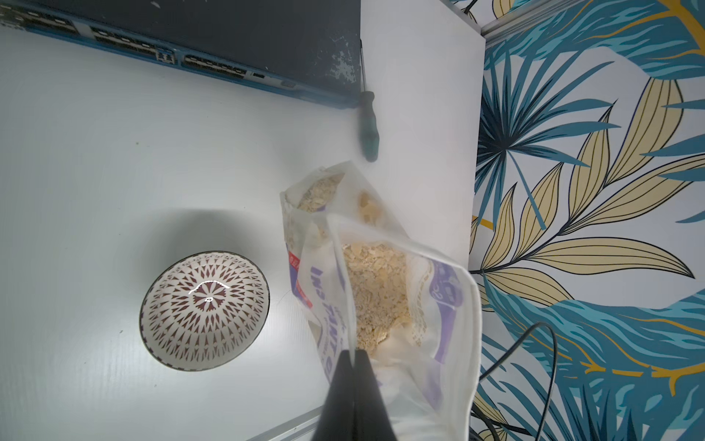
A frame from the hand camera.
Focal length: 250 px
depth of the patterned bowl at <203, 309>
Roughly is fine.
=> 28 centimeters.
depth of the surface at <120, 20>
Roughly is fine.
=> 21 centimeters.
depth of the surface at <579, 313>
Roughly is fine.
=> 49 centimeters.
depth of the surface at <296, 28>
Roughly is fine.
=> 29 centimeters.
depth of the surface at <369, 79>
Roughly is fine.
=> 41 centimeters.
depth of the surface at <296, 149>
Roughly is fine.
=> 35 centimeters.
